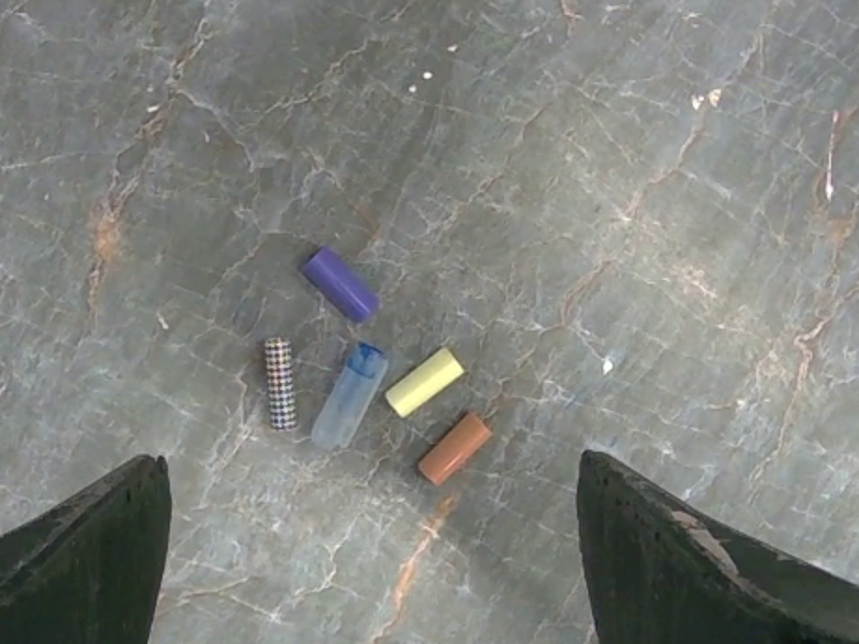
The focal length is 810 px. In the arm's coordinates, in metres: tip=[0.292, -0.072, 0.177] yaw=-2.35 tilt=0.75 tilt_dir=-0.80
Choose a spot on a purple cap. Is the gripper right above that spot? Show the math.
Purple cap: at (353, 299)
Going straight down, the gripper lands at: (364, 361)
Error right in the picture: about -0.004 m
Error up in the picture: about 0.024 m
Picture right, in the arm's axes = (cos(yaw), sin(yaw)) = (cos(-2.35), sin(-2.35)) = (-0.703, -0.711)
Picture up, in the arm's axes = (-sin(yaw), cos(yaw)) = (0.711, -0.703)
Move = error right * picture right + error up * picture up = -0.004 * (-0.703, -0.711) + 0.024 * (0.711, -0.703) = (0.020, -0.014) m
Goal = tip + move = (0.292, -0.072) + (0.020, -0.014) = (0.312, -0.086) m
Distance to move = sqrt(0.020^2 + (-0.014)^2) = 0.024 m
Lined up (within 0.02 m)? 0.024 >= 0.02, so no
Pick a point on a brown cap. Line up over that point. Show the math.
Brown cap: at (464, 439)
Going straight down, the gripper lands at: (364, 361)
Error right in the picture: about 0.038 m
Error up in the picture: about -0.031 m
Picture right, in the arm's axes = (cos(yaw), sin(yaw)) = (cos(-2.35), sin(-2.35)) = (-0.703, -0.711)
Picture up, in the arm's axes = (-sin(yaw), cos(yaw)) = (0.711, -0.703)
Move = error right * picture right + error up * picture up = 0.038 * (-0.703, -0.711) + (-0.031) * (0.711, -0.703) = (-0.049, -0.005) m
Goal = tip + move = (0.292, -0.072) + (-0.049, -0.005) = (0.243, -0.077) m
Distance to move = sqrt((-0.049)^2 + (-0.005)^2) = 0.049 m
Lined up to begin with (within 0.02 m)? 0.049 >= 0.02, so no
